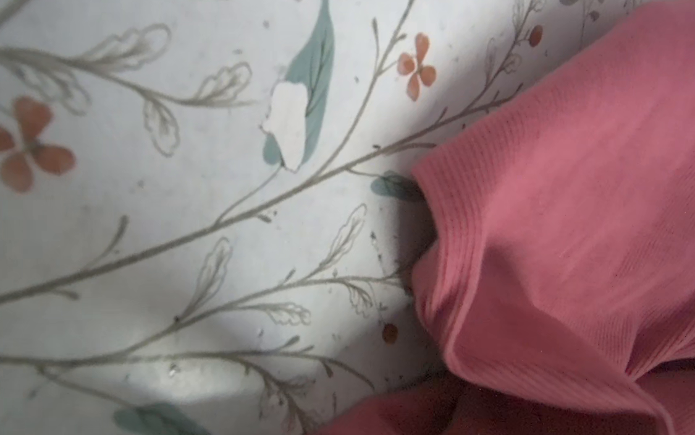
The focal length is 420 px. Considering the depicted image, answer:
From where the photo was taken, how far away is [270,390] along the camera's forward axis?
0.316ft

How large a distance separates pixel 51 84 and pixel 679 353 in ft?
0.774

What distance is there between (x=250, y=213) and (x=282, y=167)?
0.011 meters

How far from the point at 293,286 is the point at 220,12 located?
55mm

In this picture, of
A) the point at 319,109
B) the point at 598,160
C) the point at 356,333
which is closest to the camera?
the point at 319,109

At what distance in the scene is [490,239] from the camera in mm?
120

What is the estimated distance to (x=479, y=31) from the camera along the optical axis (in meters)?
0.123

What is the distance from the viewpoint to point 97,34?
0.058 m

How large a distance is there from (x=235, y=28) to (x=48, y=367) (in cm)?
6.3

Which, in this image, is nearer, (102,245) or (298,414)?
(102,245)

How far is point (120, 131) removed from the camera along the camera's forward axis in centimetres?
6.3

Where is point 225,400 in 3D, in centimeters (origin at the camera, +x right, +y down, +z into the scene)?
(-2.7, 3.8, 8.8)

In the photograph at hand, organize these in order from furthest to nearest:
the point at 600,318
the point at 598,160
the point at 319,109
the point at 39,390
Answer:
the point at 600,318 → the point at 598,160 → the point at 319,109 → the point at 39,390

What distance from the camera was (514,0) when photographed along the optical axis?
0.131 metres

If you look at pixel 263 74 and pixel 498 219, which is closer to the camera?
pixel 263 74

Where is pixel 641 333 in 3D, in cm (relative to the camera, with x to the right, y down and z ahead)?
(11.8, 4.5, 19.0)

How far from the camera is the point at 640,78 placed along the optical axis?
0.131 metres

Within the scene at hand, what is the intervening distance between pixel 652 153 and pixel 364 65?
0.343 ft

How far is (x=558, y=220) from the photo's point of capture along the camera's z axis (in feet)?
0.448

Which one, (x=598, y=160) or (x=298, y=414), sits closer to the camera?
(x=298, y=414)

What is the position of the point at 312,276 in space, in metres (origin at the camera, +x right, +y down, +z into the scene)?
(-0.009, 0.013, 0.098)

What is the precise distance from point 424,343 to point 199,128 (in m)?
0.098

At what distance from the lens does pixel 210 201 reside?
0.250ft
